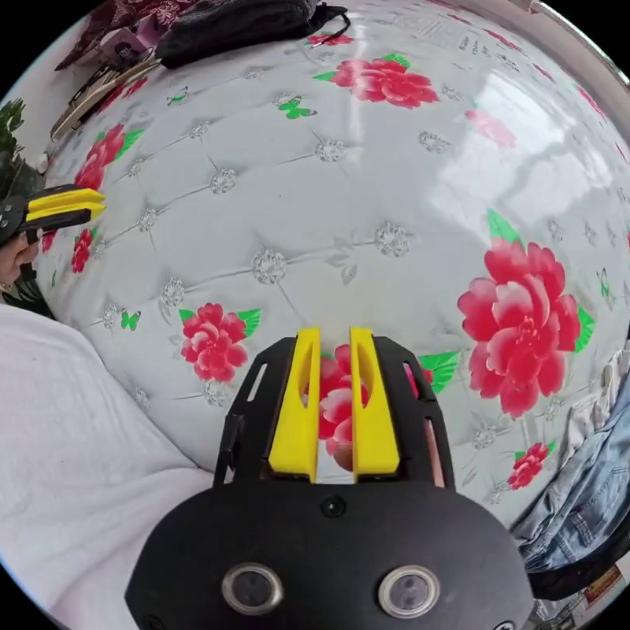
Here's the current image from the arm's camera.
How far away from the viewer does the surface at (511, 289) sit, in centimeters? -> Roughly 18.4 cm.
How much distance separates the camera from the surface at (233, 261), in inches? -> 8.7 in.
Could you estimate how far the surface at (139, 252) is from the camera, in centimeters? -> Looks like 23.7 cm.
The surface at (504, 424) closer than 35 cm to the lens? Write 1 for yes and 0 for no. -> 1
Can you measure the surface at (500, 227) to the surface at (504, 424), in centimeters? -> Just about 23.2 cm.
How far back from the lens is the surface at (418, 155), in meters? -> Its depth is about 0.202 m.
